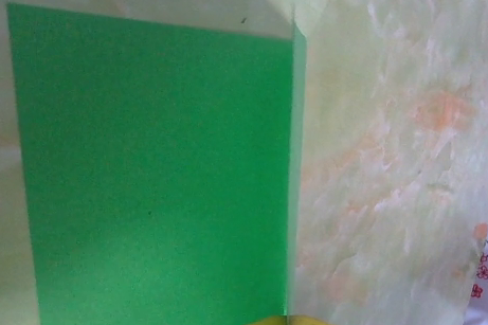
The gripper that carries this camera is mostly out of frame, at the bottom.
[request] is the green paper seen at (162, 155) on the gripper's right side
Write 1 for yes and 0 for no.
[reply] 0
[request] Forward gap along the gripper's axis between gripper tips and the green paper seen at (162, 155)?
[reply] Looks like 3.4 cm.
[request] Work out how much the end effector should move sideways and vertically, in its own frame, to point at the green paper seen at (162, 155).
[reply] It's 3.5 cm left and 2.3 cm up in the gripper's frame.
